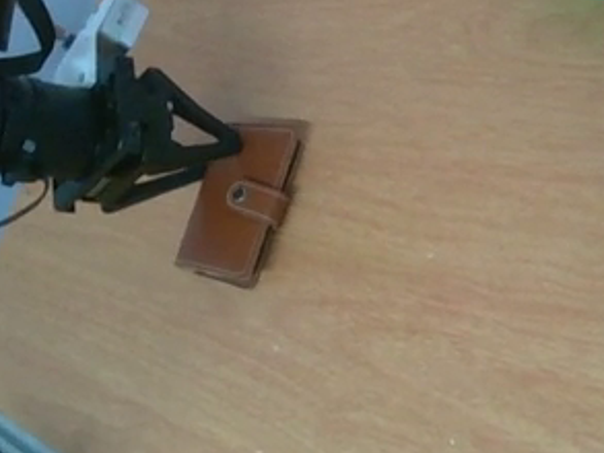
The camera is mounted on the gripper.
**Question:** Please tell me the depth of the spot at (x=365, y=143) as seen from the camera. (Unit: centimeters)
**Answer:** Looks like 49.7 cm.

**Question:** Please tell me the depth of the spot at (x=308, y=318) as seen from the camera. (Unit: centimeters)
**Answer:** Roughly 48.5 cm.

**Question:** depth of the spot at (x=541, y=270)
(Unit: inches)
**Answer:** The spot at (x=541, y=270) sits about 15.6 in away.

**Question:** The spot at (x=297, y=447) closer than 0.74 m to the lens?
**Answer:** Yep

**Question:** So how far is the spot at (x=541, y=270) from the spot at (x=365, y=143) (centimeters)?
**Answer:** Just about 14.7 cm.

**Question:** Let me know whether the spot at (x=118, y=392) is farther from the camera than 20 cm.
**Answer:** Yep

